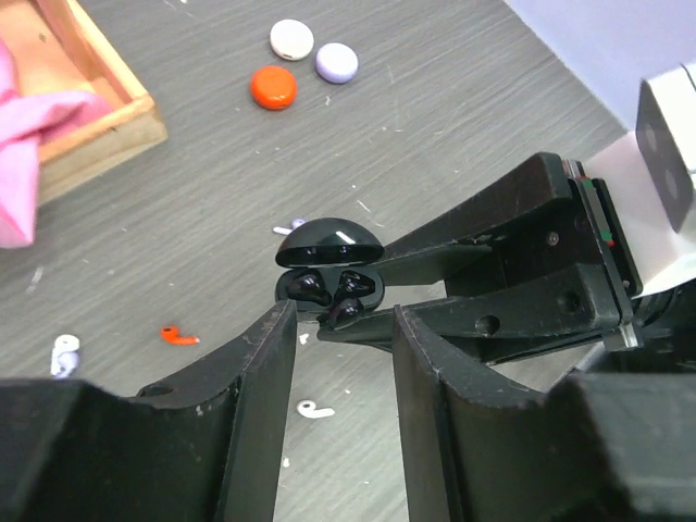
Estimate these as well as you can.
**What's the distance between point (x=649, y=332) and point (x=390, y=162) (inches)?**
12.8 in

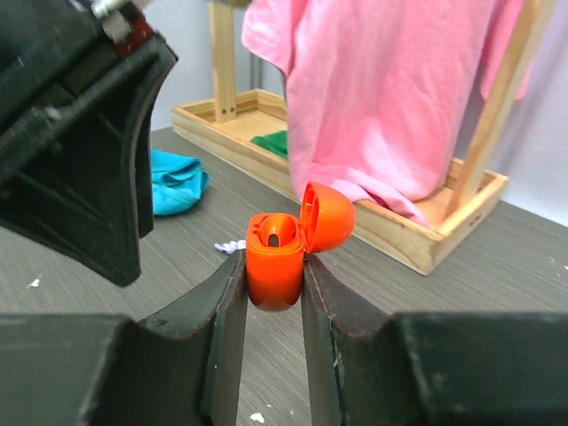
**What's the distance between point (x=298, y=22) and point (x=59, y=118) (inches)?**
10.0 in

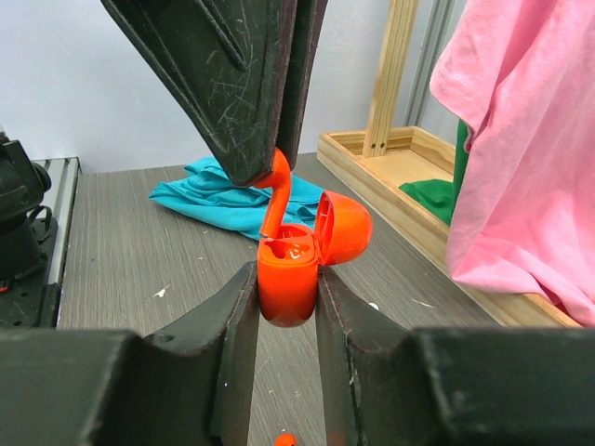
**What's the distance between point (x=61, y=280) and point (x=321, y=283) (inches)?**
15.6 in

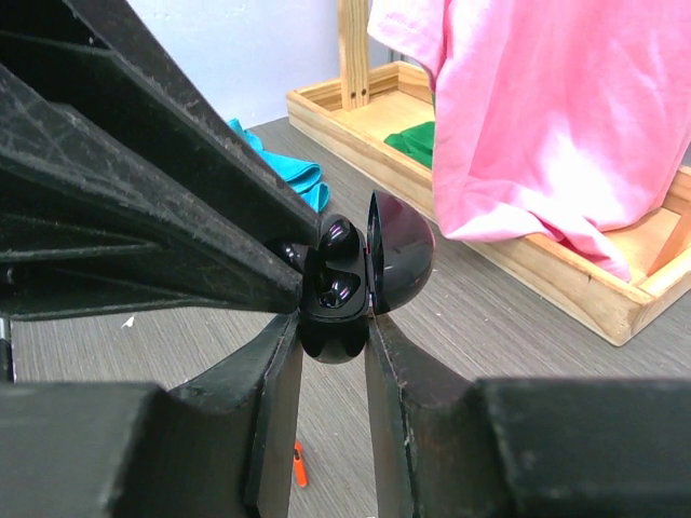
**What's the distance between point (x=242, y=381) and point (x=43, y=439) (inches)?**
2.0 in

